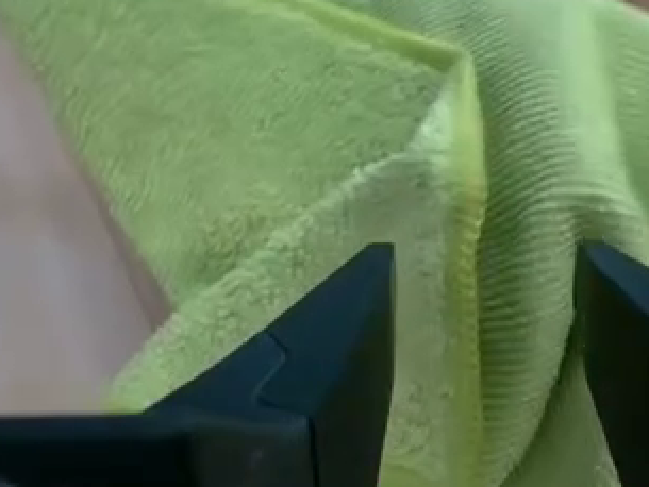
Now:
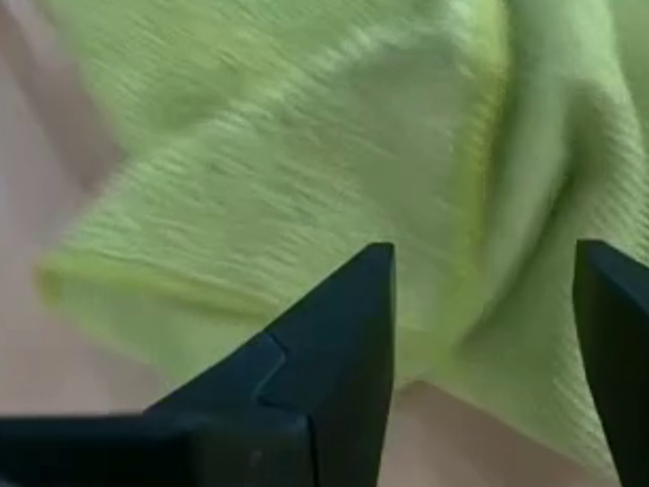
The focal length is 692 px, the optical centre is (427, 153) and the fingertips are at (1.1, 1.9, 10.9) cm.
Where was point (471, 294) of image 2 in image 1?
[490, 446]
